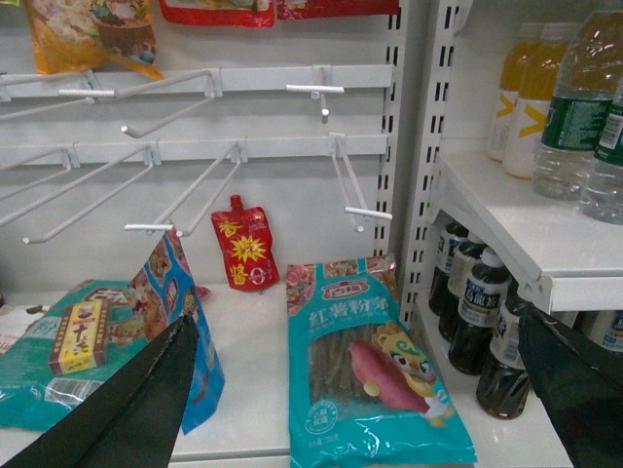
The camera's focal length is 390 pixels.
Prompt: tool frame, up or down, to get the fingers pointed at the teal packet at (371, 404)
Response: Move the gripper down.

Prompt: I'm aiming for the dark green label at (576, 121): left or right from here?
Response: Hmm, right.

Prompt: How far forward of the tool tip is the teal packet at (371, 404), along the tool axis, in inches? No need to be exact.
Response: Around 9 in forward.

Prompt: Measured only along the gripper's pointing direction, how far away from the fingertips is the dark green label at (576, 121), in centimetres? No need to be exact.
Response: 35 cm or so.

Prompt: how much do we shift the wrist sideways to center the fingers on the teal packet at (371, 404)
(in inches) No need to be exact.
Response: Just about 2 in right.

